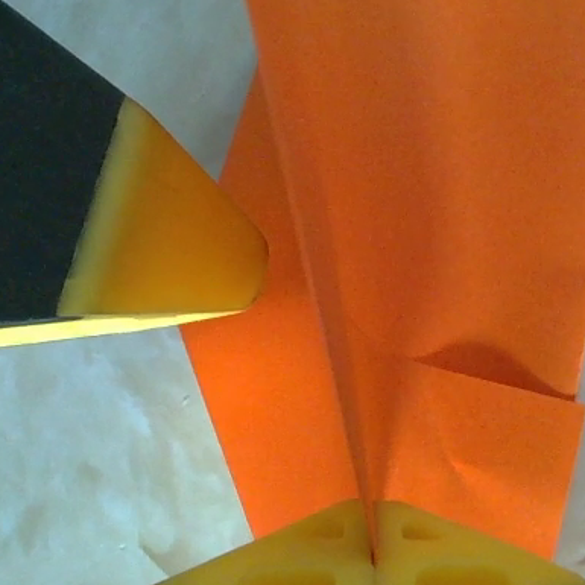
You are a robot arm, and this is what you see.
TCP vertical move in camera frame for the orange paper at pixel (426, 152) - up
TCP to the orange paper along tool axis - 5.3 cm
the orange paper lateral displacement relative to the gripper - right 1.1 cm
